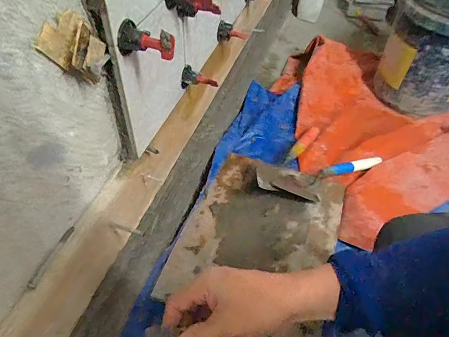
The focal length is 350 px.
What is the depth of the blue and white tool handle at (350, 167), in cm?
90.9
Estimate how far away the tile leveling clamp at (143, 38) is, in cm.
32.7
